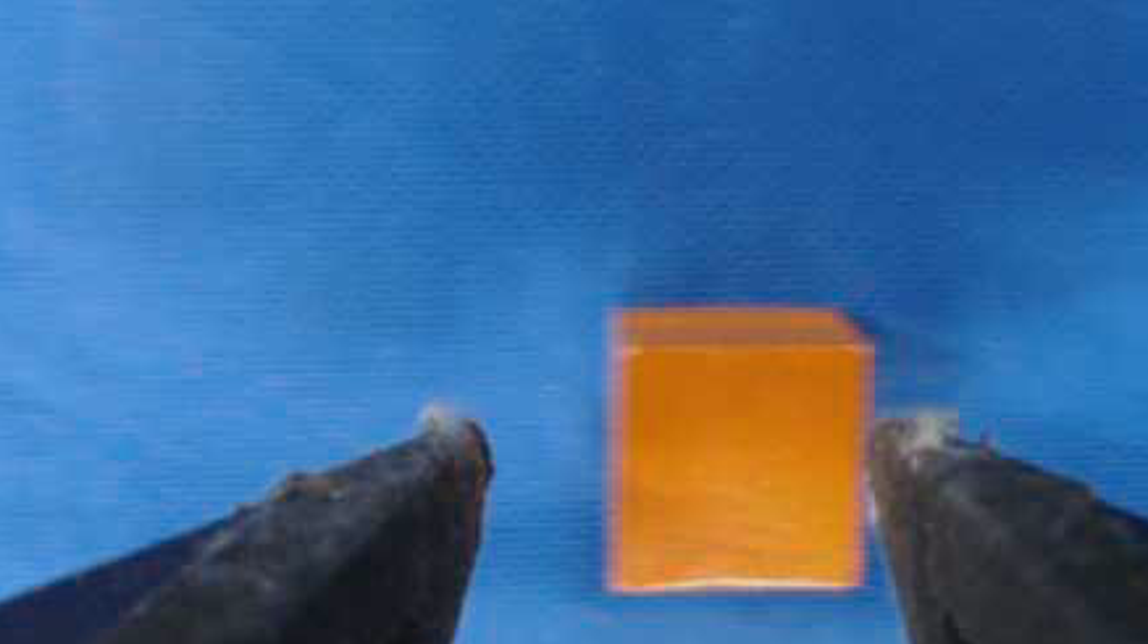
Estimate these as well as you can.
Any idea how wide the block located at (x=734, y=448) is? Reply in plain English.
The real-world width of the block located at (x=734, y=448) is close to 26 mm.

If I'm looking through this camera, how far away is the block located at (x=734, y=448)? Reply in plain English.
The block located at (x=734, y=448) sits 172 mm from the camera.

